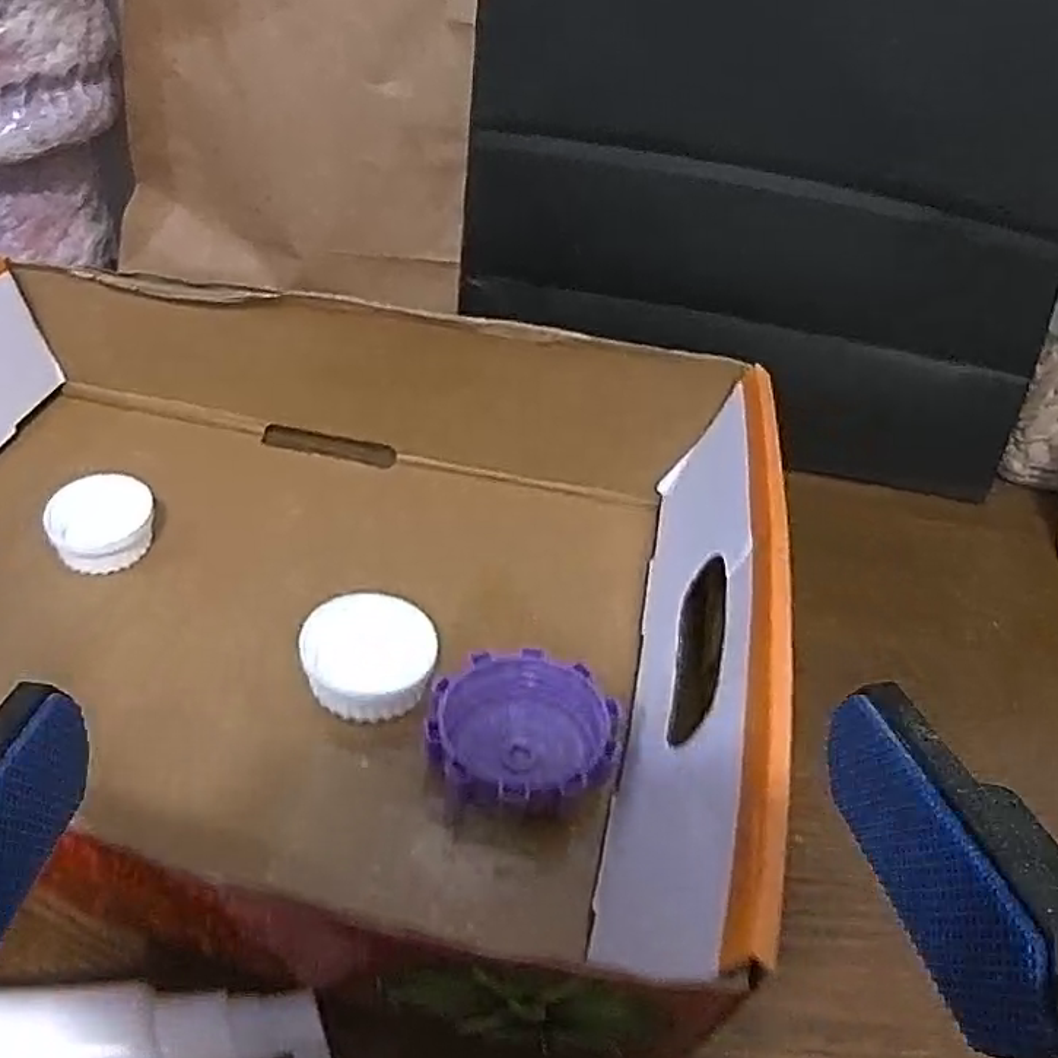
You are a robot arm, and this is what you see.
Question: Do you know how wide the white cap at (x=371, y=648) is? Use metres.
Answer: 0.040 meters.

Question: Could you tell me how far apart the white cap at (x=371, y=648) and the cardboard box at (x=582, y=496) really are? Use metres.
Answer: 0.123 meters.

